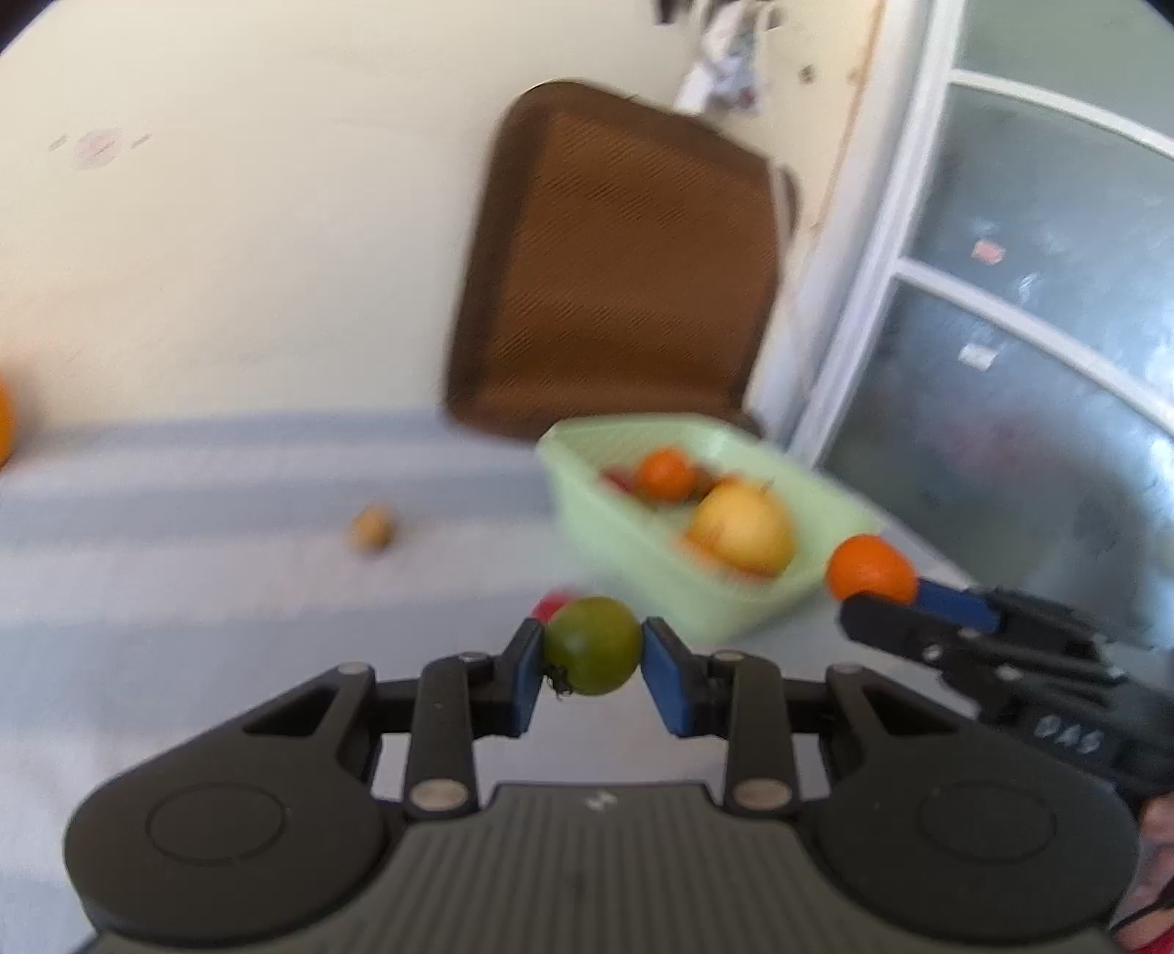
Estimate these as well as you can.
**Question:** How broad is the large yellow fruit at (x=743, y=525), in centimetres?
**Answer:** 6.2 cm.

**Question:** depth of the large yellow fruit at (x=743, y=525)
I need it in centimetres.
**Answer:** 29.4 cm.

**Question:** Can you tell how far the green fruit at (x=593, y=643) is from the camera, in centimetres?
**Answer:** 14.2 cm.

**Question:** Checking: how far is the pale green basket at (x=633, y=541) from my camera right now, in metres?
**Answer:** 0.268 m.

